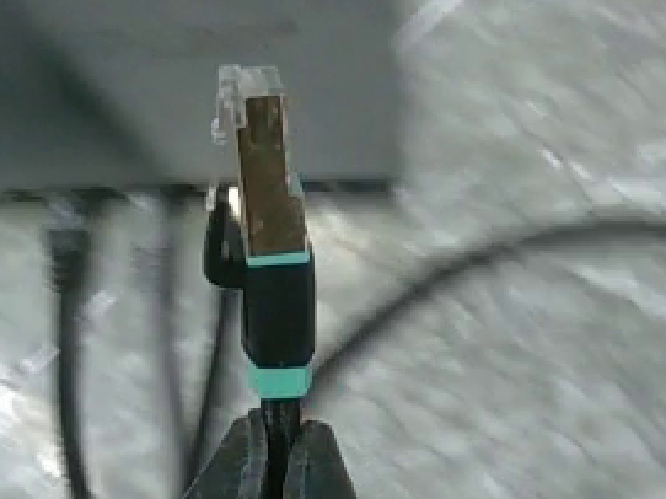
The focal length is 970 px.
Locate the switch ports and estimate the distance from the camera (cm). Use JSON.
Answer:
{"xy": [156, 192], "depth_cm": 33.4}

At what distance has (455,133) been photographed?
0.353 m

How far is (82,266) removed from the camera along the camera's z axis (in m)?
0.344

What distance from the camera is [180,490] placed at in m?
0.333

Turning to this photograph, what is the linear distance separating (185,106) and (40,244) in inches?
2.98

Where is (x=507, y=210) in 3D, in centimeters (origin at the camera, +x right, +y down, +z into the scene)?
(6.2, -1.4, 34.7)

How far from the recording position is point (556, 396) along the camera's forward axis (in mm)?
335

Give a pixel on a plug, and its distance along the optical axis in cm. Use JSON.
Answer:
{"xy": [269, 178], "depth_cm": 11.9}

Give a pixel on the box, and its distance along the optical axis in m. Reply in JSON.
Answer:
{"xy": [170, 35], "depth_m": 0.336}

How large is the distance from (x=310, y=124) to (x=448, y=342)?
0.293 feet

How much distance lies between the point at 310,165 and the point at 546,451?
12.7 cm

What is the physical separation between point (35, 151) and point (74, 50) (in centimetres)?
3.7

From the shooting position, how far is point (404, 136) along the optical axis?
0.353 m

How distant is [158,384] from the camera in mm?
341

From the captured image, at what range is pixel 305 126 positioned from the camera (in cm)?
32.9

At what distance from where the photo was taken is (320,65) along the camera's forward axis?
332 mm

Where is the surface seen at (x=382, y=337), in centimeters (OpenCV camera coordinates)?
(1.7, 3.1, 34.1)
